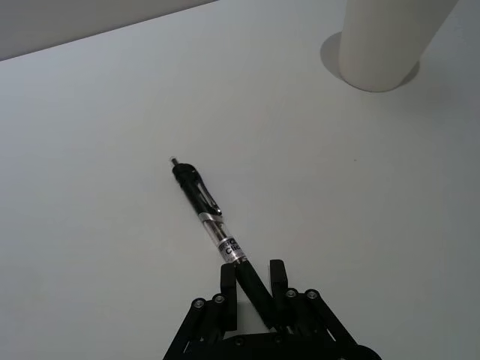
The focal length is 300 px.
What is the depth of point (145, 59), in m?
0.28
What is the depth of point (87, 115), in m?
0.24
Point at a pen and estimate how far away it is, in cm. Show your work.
Pixel: (190, 181)
Edges: (217, 246), (232, 237)
Apparent size = sqrt((232 - 217)**2 + (246 - 237)**2) = 17 px
True size ~ 1.1 cm
Distance = focal length * true size / apparent size = 300 * 1.1 / 17 = 19.4 cm
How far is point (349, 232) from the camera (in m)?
0.19
